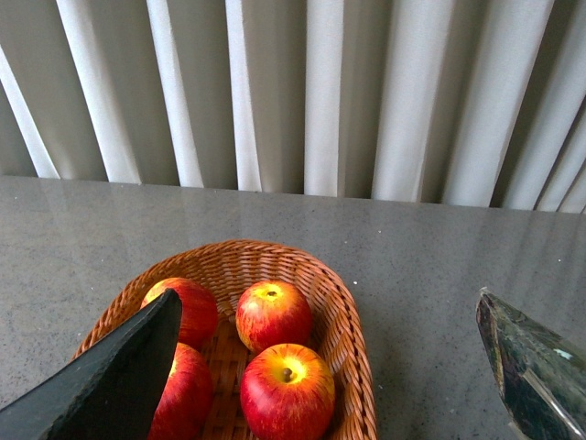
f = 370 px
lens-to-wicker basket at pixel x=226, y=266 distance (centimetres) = 43
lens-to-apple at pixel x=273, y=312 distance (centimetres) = 32
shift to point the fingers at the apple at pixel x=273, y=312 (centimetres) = 3 left, 16 down
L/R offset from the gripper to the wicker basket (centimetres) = 9 left
